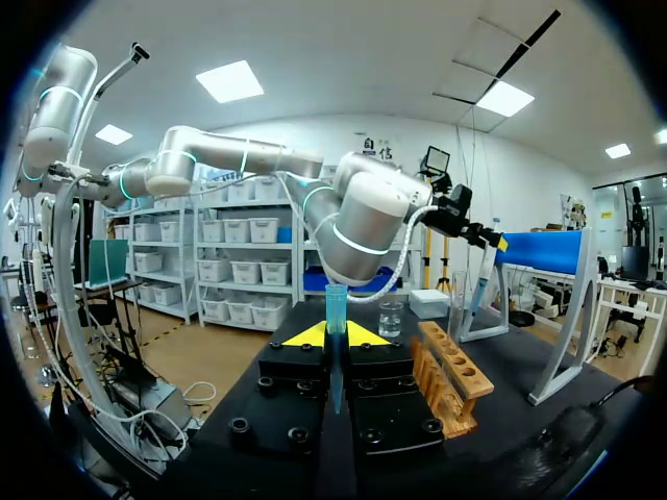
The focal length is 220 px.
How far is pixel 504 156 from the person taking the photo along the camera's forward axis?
240.5cm

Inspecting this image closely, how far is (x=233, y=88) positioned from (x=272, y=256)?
1992 mm

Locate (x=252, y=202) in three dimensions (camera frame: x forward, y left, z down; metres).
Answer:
(2.021, 0.837, -0.407)

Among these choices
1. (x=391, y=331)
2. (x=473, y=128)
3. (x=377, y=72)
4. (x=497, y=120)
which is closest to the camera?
(x=391, y=331)

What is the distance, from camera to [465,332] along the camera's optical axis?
1.451ft

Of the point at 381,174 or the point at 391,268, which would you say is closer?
the point at 381,174

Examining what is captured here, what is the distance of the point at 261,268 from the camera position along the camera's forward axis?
215.5cm

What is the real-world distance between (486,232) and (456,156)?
2673 millimetres

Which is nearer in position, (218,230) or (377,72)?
(377,72)

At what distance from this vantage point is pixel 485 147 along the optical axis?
2.420 m

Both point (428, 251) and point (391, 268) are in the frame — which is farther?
point (391, 268)

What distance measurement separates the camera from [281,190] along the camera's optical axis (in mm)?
2126

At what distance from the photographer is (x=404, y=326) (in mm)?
588

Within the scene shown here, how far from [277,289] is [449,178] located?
200.2 cm

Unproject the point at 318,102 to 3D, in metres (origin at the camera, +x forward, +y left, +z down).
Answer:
(2.244, 0.237, -1.698)

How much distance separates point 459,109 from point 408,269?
2.121 m

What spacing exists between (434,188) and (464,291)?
7.226 ft

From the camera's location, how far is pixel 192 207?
2.204m

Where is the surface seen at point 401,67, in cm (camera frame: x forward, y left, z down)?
(152.7, -60.6, -168.6)

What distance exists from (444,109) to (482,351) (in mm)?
2786

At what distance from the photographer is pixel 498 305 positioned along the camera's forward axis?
6.298 feet

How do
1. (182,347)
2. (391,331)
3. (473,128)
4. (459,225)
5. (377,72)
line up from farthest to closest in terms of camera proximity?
(473,128), (377,72), (182,347), (391,331), (459,225)

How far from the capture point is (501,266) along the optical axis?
1.426ft
